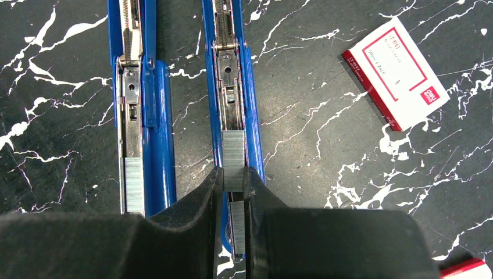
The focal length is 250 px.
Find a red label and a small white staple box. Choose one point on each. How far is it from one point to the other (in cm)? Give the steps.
Red label: pixel (430, 96), depth ≈ 17.0 cm
Small white staple box: pixel (385, 60), depth ≈ 16.8 cm
Gap in the image plane ≈ 3.9 cm
Depth gap = 17.0 - 16.8 = 0.2 cm
Total distance = sqrt(gap in the image plane^2 + depth gap^2) = sqrt(3.9^2 + 0.2^2) = 3.9 cm
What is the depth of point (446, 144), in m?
0.183
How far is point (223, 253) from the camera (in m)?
0.190
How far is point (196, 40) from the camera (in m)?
0.180
